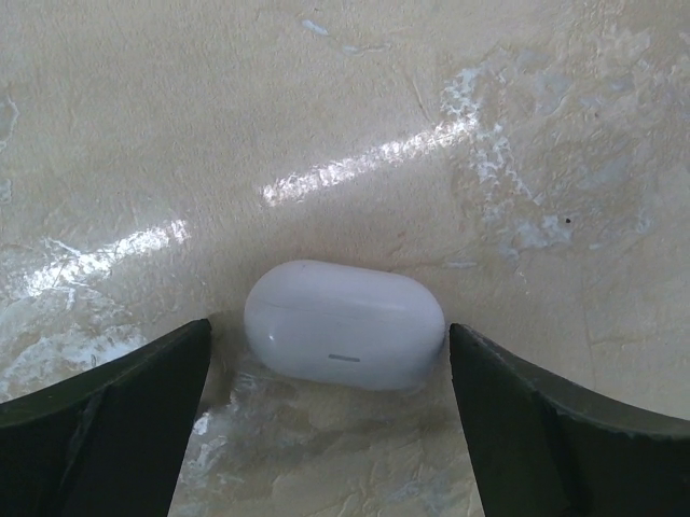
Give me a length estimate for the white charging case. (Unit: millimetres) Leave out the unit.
66

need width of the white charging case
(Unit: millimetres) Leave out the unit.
39

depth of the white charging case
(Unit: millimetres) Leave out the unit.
132

